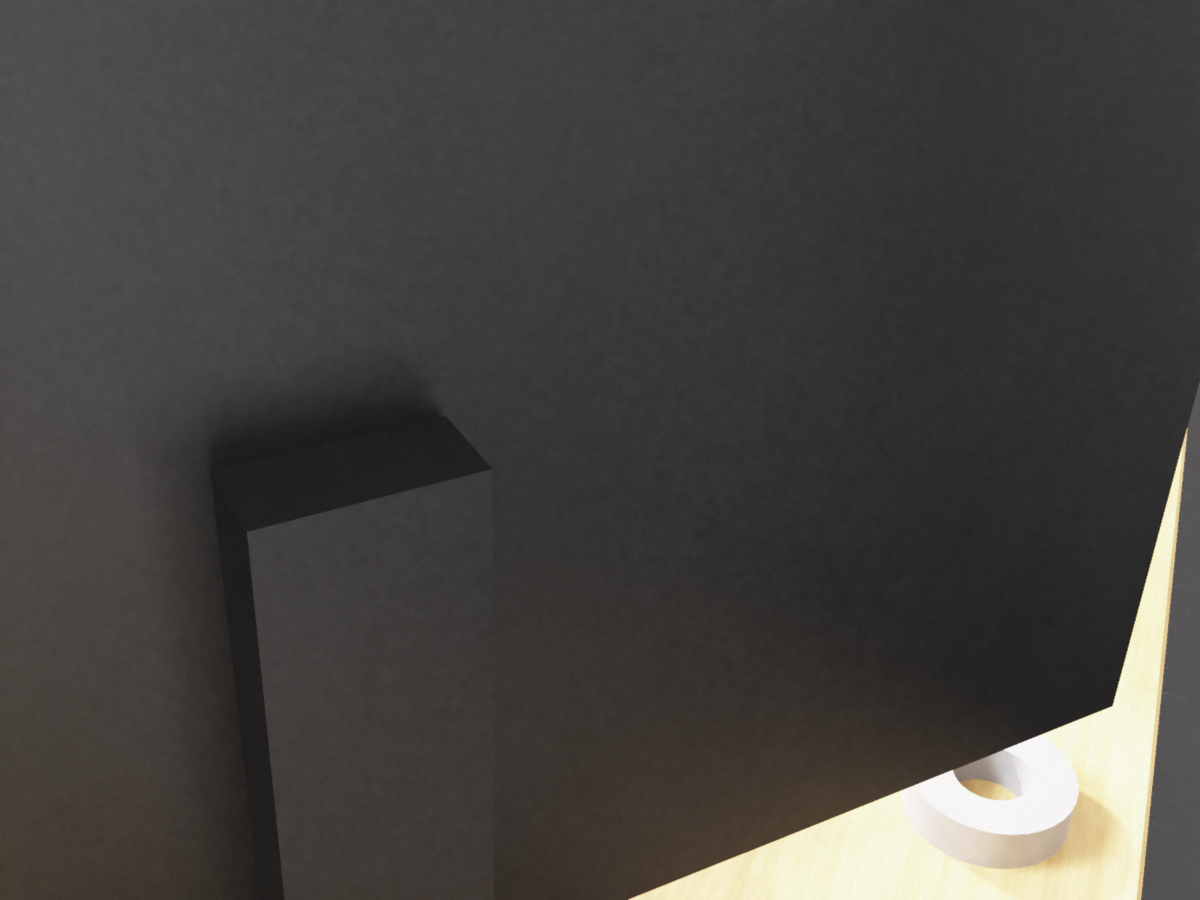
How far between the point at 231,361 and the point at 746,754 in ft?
0.73

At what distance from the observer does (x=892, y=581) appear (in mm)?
475

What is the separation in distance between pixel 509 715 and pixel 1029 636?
196 millimetres

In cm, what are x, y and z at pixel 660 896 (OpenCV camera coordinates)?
(2.3, 17.2, 60.9)

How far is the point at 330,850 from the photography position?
377 millimetres

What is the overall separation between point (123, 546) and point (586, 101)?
138 millimetres

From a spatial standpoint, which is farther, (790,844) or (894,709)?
(790,844)

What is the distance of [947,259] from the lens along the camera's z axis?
16.53 inches

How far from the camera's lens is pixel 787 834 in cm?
51.2

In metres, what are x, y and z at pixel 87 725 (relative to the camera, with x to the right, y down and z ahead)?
(-0.116, 0.062, 0.358)

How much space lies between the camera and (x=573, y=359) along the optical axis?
375 mm

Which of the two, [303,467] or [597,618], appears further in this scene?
[597,618]

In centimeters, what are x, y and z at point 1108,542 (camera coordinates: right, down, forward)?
(16.7, 3.0, 52.1)

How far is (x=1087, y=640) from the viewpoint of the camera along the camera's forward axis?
1.783 feet

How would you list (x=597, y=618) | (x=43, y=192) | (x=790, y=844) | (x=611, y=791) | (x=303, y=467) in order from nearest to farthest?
1. (x=43, y=192)
2. (x=303, y=467)
3. (x=597, y=618)
4. (x=611, y=791)
5. (x=790, y=844)

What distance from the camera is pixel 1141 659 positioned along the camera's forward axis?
74.2cm

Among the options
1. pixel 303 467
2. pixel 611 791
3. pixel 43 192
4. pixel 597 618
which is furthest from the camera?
pixel 611 791

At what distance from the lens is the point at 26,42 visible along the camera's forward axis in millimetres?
280

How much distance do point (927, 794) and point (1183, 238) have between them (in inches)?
10.46

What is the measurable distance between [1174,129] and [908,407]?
0.349ft

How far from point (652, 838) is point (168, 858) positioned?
0.15m

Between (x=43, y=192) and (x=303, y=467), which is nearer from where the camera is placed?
(x=43, y=192)

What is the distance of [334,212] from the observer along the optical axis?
0.33 meters
